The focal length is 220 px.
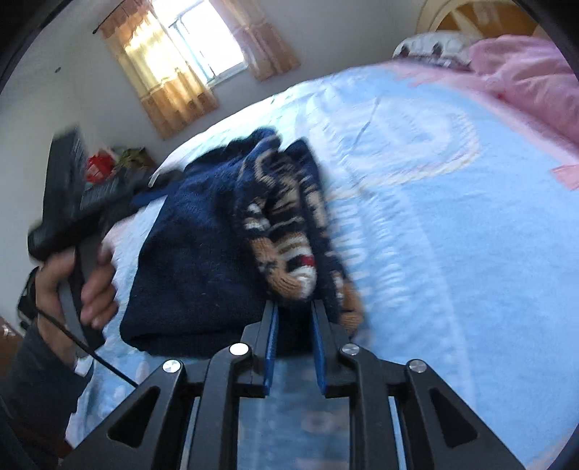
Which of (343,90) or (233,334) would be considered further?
(343,90)

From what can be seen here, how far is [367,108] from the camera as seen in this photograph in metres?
0.38

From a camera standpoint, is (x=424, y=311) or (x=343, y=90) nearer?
(x=424, y=311)

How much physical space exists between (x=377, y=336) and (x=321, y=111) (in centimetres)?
51.5

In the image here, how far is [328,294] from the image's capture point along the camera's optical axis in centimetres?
12.2

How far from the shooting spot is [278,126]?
1.655ft

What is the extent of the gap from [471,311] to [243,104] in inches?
89.79

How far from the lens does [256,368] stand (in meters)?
0.07

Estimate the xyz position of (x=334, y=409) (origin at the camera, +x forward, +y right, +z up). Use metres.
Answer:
(0.104, 0.025, -0.095)

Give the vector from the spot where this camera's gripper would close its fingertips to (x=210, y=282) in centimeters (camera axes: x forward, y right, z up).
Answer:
(2.9, -6.3, 1.0)

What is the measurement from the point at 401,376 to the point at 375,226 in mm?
144

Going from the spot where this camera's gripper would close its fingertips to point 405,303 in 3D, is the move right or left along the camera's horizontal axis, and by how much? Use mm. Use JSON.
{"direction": "right", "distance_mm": 70}

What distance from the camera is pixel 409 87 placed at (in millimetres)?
394

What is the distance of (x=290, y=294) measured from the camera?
11.4cm

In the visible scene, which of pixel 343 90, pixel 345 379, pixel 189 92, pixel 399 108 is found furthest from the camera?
pixel 189 92

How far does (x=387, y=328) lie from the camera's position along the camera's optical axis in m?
0.12

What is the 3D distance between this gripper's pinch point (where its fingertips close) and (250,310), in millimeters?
29

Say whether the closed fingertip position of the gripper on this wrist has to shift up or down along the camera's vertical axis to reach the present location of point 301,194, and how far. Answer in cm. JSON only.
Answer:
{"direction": "up", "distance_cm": 8.4}

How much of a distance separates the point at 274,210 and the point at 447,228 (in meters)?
0.14

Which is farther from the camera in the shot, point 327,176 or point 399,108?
point 399,108

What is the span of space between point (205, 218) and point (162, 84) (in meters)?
2.41

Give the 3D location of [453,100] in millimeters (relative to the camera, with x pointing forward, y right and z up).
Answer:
(273, 316, 290)

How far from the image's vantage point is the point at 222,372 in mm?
62

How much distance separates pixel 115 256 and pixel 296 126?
23.05 inches

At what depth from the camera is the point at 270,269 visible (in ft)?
0.40

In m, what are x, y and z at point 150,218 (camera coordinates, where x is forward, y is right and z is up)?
(0.494, -0.374, 0.077)

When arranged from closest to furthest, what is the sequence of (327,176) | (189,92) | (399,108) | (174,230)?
1. (174,230)
2. (327,176)
3. (399,108)
4. (189,92)
